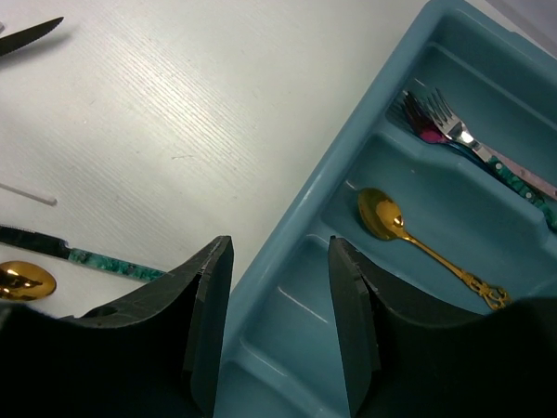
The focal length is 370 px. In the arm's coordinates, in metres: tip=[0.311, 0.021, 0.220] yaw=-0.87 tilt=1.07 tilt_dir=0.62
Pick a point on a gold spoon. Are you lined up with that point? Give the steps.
Gold spoon: pixel (380, 213)
Where the gripper would land if lowered straight down: (257, 256)
Error right in the image ≈ 0.125 m
Error up in the image ≈ 0.045 m
Image right, in the arm's axes = (cos(yaw), sin(yaw)) = (cos(-0.87), sin(-0.87)) = (0.645, -0.764)
Image up, in the arm's axes = (-sin(yaw), cos(yaw)) = (0.764, 0.645)
Move = error right × image right + error up × image up = 0.125 × (0.645, -0.764) + 0.045 × (0.764, 0.645) = (0.115, -0.066) m
New position = tip + move = (0.311, 0.021) + (0.115, -0.066) = (0.426, -0.045) m
Distance to move = √(0.115² + (-0.066)²) = 0.133 m
Lined up (within 0.02 m)? 0.133 ≥ 0.02, so no
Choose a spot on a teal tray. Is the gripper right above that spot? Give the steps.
Teal tray: pixel (516, 97)
Where the gripper would land if lowered straight down: (257, 256)
Error right in the image ≈ 0.267 m
Error up in the image ≈ 0.162 m
Image right, in the arm's axes = (cos(yaw), sin(yaw)) = (cos(-0.87), sin(-0.87)) = (0.645, -0.764)
Image up, in the arm's axes = (-sin(yaw), cos(yaw)) = (0.764, 0.645)
Move = error right × image right + error up × image up = 0.267 × (0.645, -0.764) + 0.162 × (0.764, 0.645) = (0.296, -0.099) m
New position = tip + move = (0.311, 0.021) + (0.296, -0.099) = (0.607, -0.078) m
Distance to move = √(0.296² + (-0.099)²) = 0.312 m
Lined up (within 0.02 m)? 0.312 ≥ 0.02, so no
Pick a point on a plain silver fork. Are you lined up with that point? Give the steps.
Plain silver fork: pixel (435, 106)
Where the gripper would land if lowered straight down: (257, 256)
Error right in the image ≈ 0.198 m
Error up in the image ≈ 0.163 m
Image right, in the arm's axes = (cos(yaw), sin(yaw)) = (cos(-0.87), sin(-0.87)) = (0.645, -0.764)
Image up, in the arm's axes = (-sin(yaw), cos(yaw)) = (0.764, 0.645)
Move = error right × image right + error up × image up = 0.198 × (0.645, -0.764) + 0.163 × (0.764, 0.645) = (0.252, -0.046) m
New position = tip + move = (0.311, 0.021) + (0.252, -0.046) = (0.563, -0.025) m
Distance to move = √(0.252² + (-0.046)²) = 0.256 m
Lined up (within 0.02 m)? 0.256 ≥ 0.02, so no
